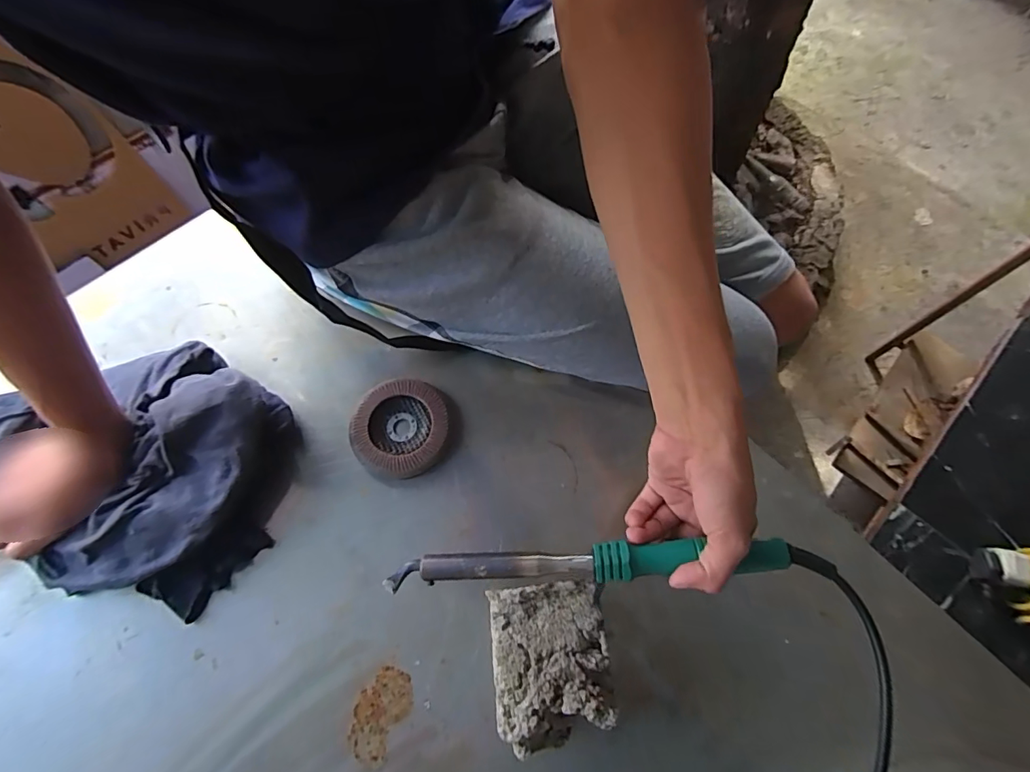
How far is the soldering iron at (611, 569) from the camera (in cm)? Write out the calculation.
Edge pixels: (387, 578), (837, 569)
Real span across the line of sight ≈ 31.1 cm
Apparent span = √((837 − 387)² + (578 − 569)²) = 450 px
Focal length ≈ 490 px
Depth = focal length × real span / apparent span = 490 × 31.1 / 450 = 33.9 cm
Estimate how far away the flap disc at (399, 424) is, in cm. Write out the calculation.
Edge pixels: (348, 429), (451, 429)
Real span across the line of sight ≈ 9.4 cm
Apparent span = 451 − 348 = 103 px
Depth = focal length × real span / apparent span = 490 × 9.4 / 103 = 44.7 cm
